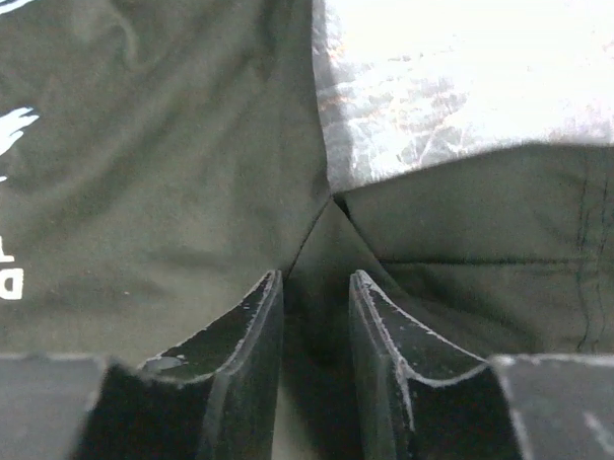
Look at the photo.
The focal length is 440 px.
<question>Give me the depth of the surface at x=295, y=300.</question>
<answer>15.6 centimeters</answer>
<question>Guess how far the surface at x=430, y=265 is from the lens.</question>
<answer>14.9 centimeters</answer>
<question>how far away is the surface at x=294, y=204 from the camera in this shot</question>
<answer>15.6 centimeters</answer>
<question>What's the camera's distance to the surface at x=251, y=332?</question>
<answer>9.1 centimeters</answer>
<question>How far off is the surface at x=107, y=234 from whoever took this picture?</question>
<answer>17.5 centimeters</answer>
<question>In this picture, how far from the camera is the surface at x=358, y=440?</question>
<answer>15.1 centimeters</answer>
<question>How far into the scene is the surface at x=39, y=200, counting from the camera?</question>
<answer>17.7 centimeters</answer>
